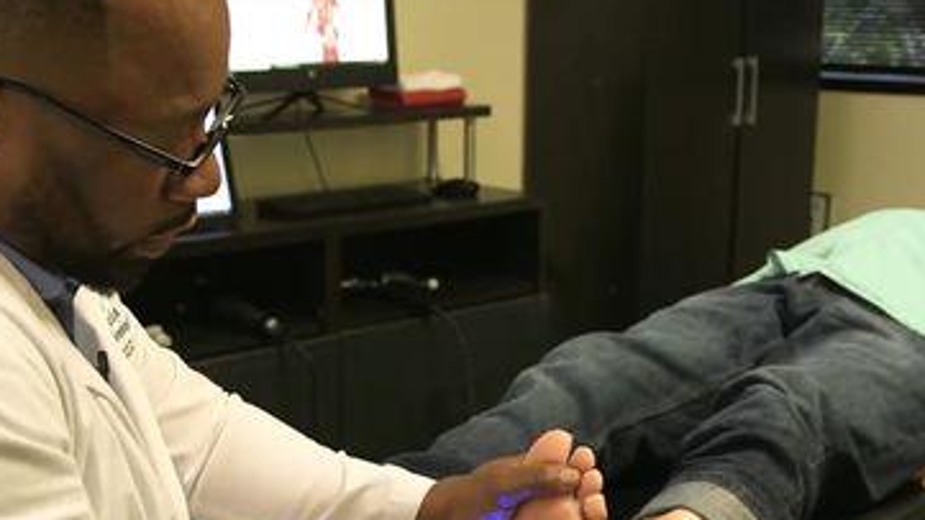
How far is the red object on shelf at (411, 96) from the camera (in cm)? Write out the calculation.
Opposite edges: (368, 96), (466, 97)
Real span ≈ 22.2 cm
Apparent span = sqrt((466 - 368)^2 + (97 - 96)^2) = 98 px
Focal length ≈ 1240 px
Distance from the camera = focal length * real span / apparent span = 1240 * 22.2 / 98 = 280.9 cm
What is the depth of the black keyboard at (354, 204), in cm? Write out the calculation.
Opposite edges: (255, 211), (429, 190)
Real span ≈ 37.4 cm
Apparent span = sqrt((429 - 255)^2 + (211 - 190)^2) = 175 px
Distance from the camera = focal length * real span / apparent span = 1240 * 37.4 / 175 = 265.0 cm
